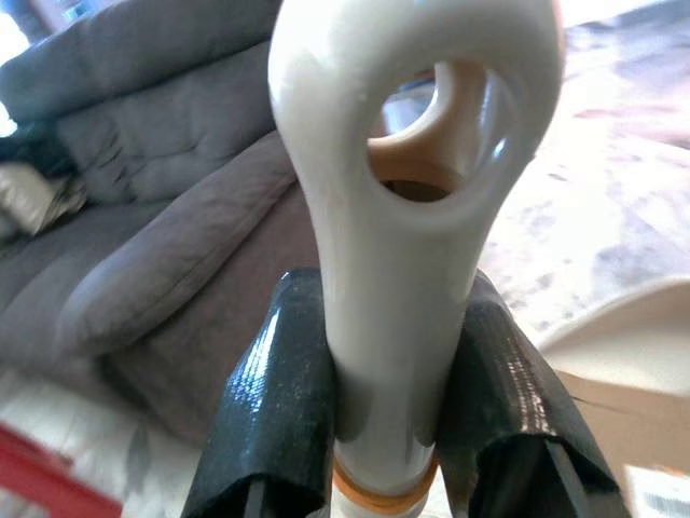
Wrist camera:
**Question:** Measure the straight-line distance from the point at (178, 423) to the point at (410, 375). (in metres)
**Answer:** 0.933 m

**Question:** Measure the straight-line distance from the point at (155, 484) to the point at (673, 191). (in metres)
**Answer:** 1.545 m

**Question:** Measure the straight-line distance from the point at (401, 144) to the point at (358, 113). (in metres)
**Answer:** 0.009 m

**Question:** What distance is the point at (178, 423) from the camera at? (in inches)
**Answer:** 34.3 in

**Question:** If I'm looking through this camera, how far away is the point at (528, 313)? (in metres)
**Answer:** 1.053 m

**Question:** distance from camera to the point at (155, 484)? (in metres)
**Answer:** 1.025 m

